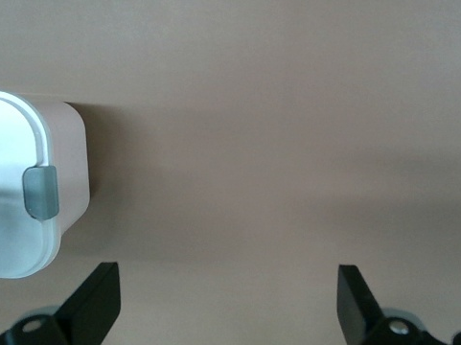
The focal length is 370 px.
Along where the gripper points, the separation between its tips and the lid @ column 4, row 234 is 0.283 meters.
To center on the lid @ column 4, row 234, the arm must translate left.
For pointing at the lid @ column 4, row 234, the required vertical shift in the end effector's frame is down.
